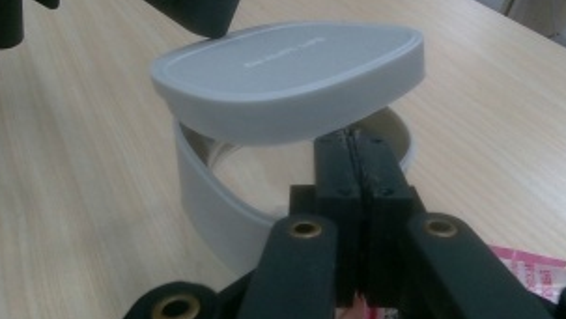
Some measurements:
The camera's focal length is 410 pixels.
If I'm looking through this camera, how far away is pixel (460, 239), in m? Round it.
0.07 m
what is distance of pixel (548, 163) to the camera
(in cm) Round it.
29 cm
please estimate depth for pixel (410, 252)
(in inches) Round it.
3 in
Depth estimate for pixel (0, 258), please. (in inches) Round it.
8 in
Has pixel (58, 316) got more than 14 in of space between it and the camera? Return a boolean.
false
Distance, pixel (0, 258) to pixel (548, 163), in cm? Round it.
35 cm
